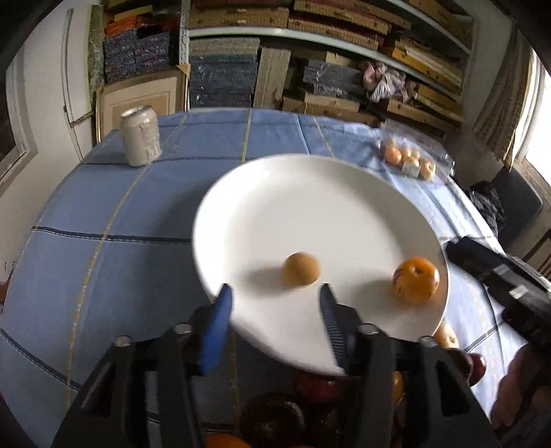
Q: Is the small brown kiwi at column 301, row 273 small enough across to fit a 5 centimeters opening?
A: yes
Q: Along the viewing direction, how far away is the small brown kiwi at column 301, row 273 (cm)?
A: 15.7 centimeters
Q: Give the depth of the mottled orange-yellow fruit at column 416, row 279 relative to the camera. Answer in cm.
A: 14.8 centimeters
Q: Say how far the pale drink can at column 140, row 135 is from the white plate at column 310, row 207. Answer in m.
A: 0.266 meters
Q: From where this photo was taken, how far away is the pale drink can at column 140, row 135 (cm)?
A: 24.2 centimeters
